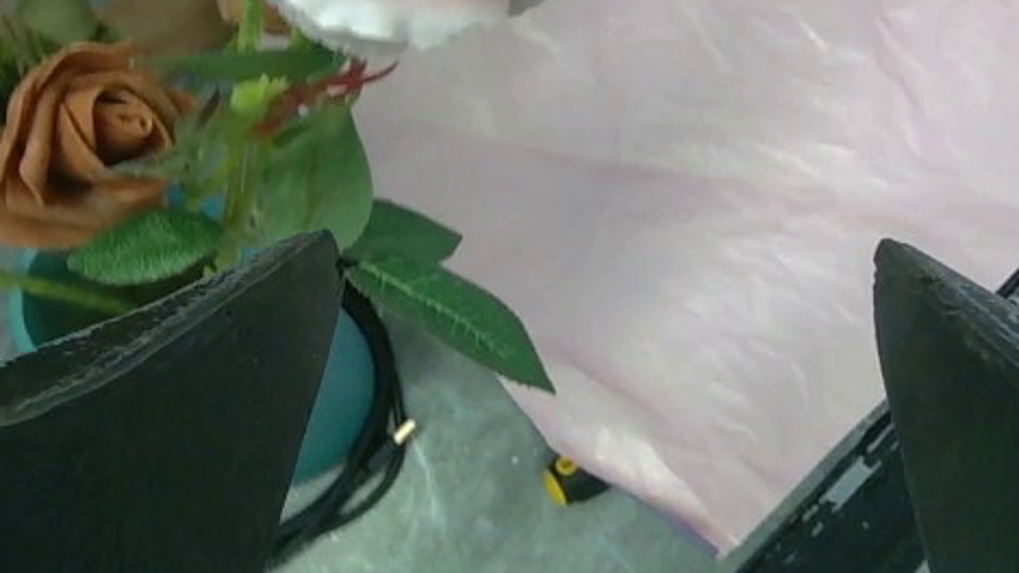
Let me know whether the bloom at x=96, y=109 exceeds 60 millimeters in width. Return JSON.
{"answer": false}
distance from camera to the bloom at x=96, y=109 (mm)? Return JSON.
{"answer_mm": 196}
